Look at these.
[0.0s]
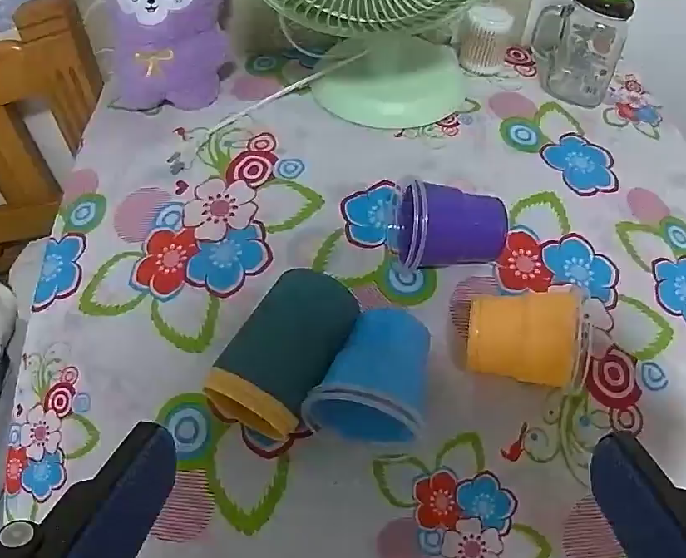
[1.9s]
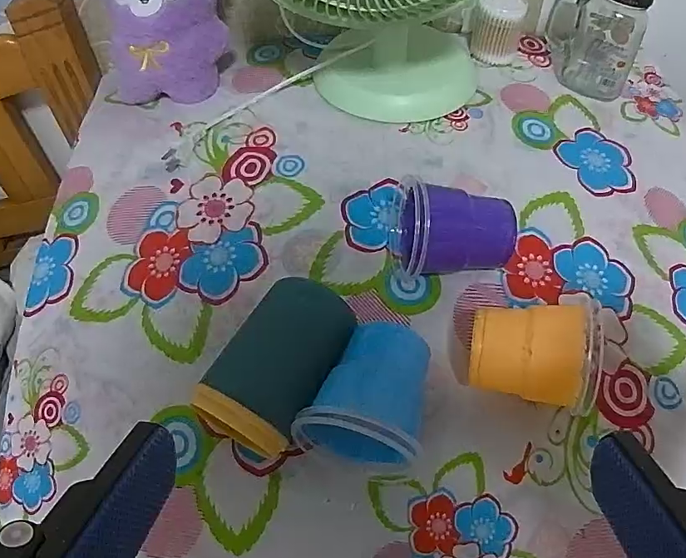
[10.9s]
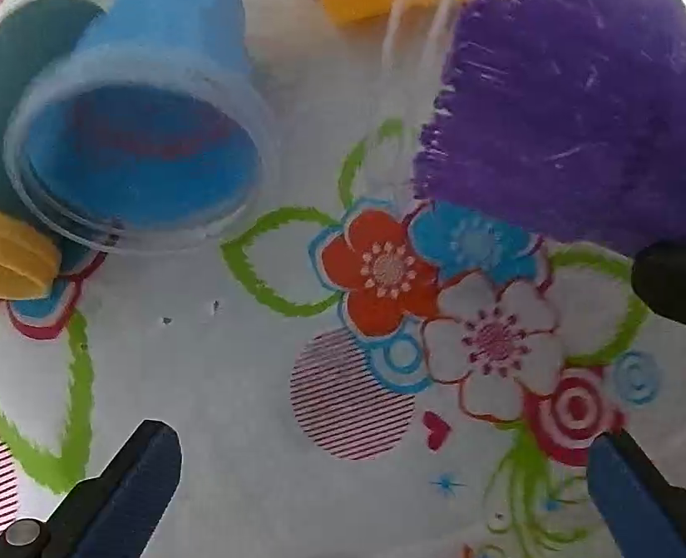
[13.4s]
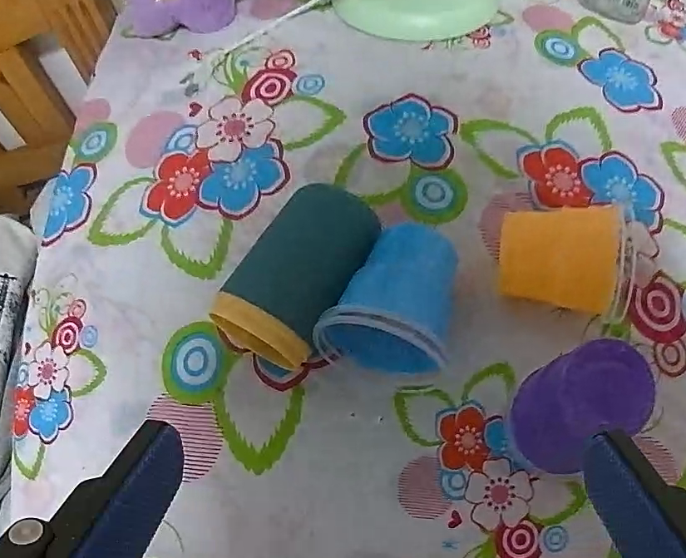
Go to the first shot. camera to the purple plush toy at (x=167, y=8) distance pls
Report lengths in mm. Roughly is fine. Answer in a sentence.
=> From where the picture was taken, the purple plush toy at (x=167, y=8) is about 449 millimeters away.
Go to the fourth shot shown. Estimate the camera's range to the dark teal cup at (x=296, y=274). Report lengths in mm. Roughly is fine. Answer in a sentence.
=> The image puts the dark teal cup at (x=296, y=274) at a depth of 290 millimeters.
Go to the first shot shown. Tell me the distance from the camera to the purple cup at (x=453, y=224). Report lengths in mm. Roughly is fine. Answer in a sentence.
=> The purple cup at (x=453, y=224) has a depth from the camera of 366 millimeters.
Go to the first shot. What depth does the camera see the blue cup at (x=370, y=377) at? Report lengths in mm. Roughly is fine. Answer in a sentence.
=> The camera depth at the blue cup at (x=370, y=377) is 289 millimeters.
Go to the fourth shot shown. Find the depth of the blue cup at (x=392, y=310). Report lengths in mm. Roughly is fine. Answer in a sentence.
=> Along the camera's viewing axis, the blue cup at (x=392, y=310) is 255 millimeters out.
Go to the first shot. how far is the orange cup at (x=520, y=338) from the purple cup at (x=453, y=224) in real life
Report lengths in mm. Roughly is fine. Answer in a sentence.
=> As the crow flies, the purple cup at (x=453, y=224) to the orange cup at (x=520, y=338) is 99 millimeters.
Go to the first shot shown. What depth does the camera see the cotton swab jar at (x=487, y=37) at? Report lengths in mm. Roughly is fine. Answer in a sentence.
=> The cotton swab jar at (x=487, y=37) lies at roughly 527 millimeters from the camera.
